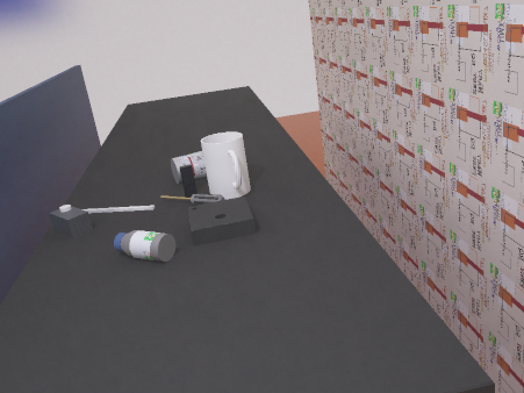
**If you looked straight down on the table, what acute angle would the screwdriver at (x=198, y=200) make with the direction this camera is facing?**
60 deg

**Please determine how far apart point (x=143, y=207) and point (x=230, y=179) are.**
180 mm

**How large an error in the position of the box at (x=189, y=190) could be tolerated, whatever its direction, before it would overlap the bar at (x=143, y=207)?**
67 mm

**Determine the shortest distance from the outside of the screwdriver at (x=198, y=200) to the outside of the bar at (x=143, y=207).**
26 mm

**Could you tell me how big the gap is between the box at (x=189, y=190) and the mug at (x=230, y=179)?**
28 mm

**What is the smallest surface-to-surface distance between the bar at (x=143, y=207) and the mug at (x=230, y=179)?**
111 mm

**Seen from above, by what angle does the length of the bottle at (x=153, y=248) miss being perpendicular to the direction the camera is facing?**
27 deg

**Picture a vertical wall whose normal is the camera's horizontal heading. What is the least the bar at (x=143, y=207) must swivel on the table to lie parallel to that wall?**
11 deg

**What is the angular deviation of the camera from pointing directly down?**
69 deg

